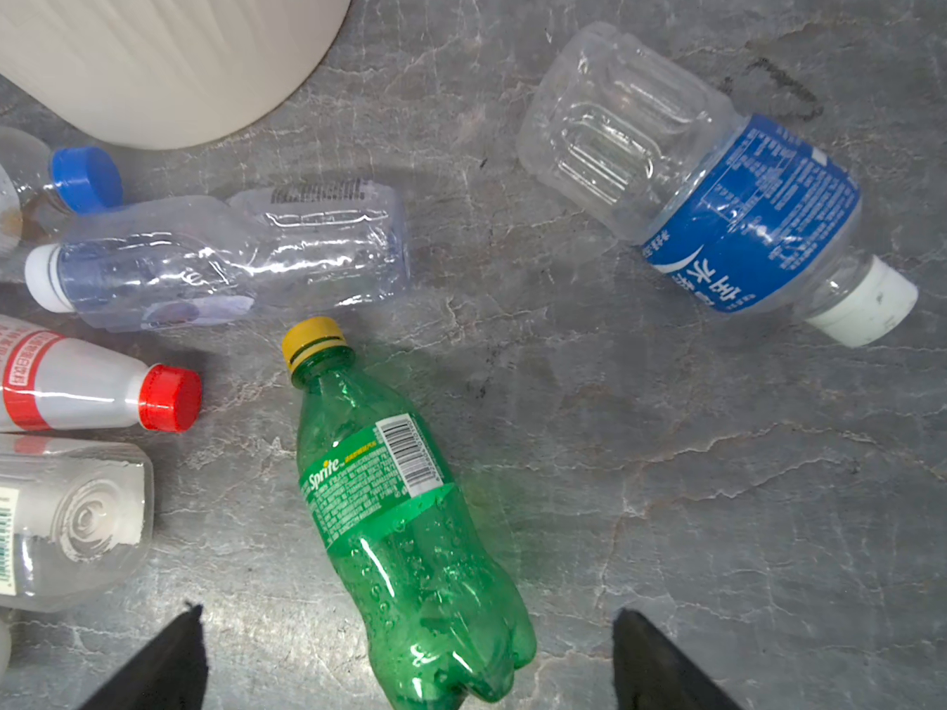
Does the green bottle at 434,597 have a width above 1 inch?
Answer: yes
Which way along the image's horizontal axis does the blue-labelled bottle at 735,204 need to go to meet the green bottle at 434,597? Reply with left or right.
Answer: left
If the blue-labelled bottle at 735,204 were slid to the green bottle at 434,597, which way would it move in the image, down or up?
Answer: down
